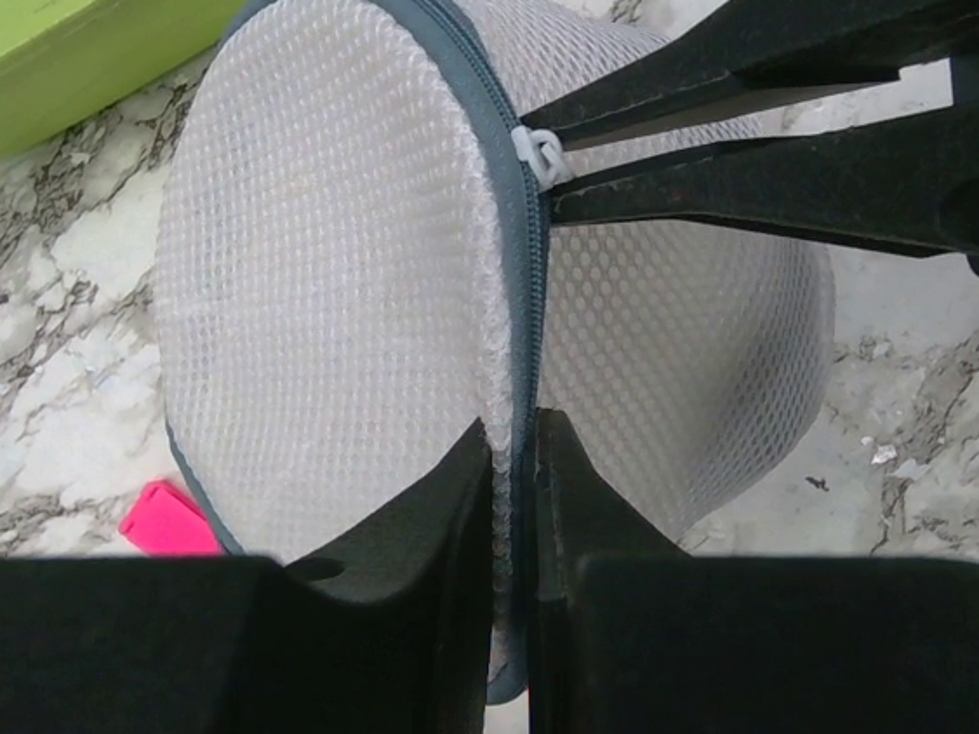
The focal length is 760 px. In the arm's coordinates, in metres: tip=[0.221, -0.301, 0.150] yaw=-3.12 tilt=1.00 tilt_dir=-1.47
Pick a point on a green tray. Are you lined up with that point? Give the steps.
Green tray: at (63, 30)
Going straight down, the gripper lands at: (576, 422)
Gap right in the image ≈ -0.157 m
Gap up in the image ≈ 0.123 m
Image right, in the arm's axes = (cos(yaw), sin(yaw)) = (cos(-3.12), sin(-3.12)) = (-1.000, -0.022)
Image up, in the arm's axes = (-sin(yaw), cos(yaw)) = (0.022, -1.000)
Move = gap right × image right + gap up × image up = -0.157 × (-1.000, -0.022) + 0.123 × (0.022, -1.000) = (0.160, -0.120) m
Goal = tip + move = (0.221, -0.301) + (0.160, -0.120) = (0.381, -0.421) m
Length of the move = √(0.160² + (-0.120)²) = 0.200 m
Lined up (within 0.02 m)? 0.200 ≥ 0.02, so no
